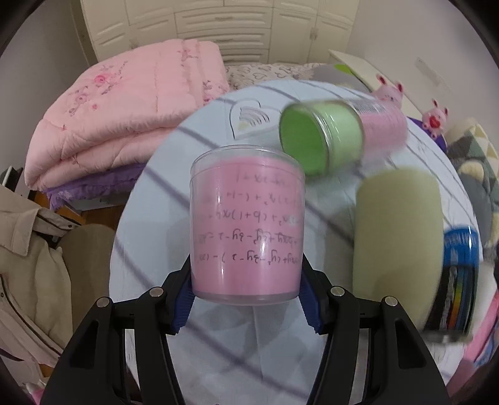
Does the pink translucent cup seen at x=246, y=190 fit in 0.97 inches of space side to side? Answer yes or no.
No.

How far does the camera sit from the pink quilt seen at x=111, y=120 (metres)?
0.432 metres.

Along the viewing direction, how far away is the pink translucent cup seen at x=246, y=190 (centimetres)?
8.0 centimetres.

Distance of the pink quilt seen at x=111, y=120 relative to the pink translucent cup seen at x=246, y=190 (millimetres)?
588 millimetres.

